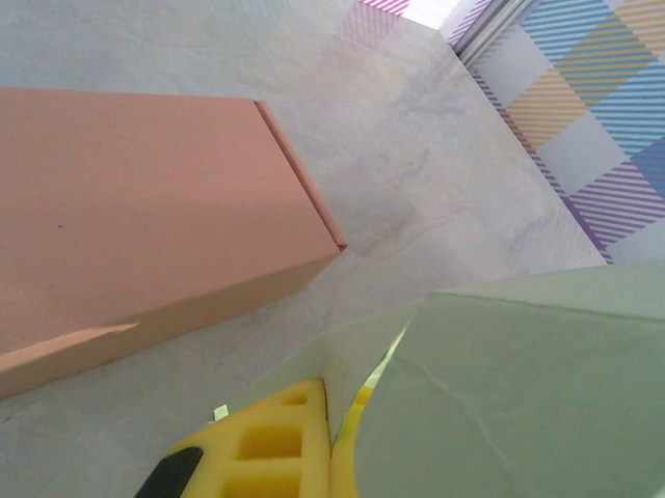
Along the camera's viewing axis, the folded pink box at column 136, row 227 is 151 mm out.
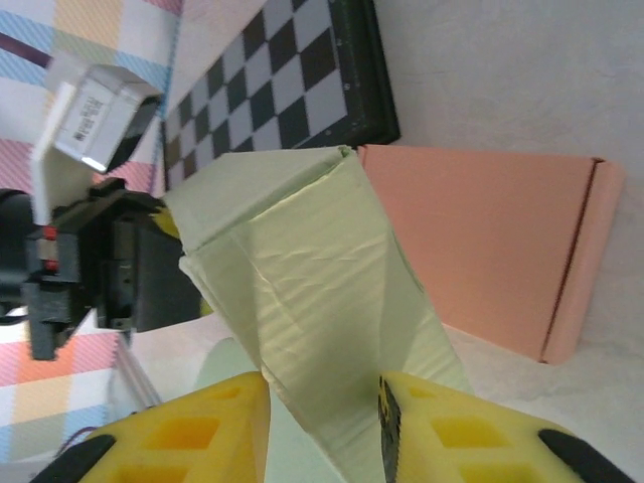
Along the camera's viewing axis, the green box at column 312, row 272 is 87 mm out.
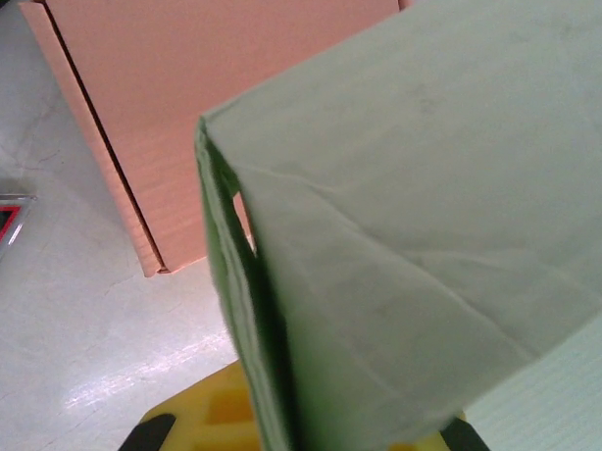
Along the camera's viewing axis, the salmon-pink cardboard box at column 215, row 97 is 147 mm out.
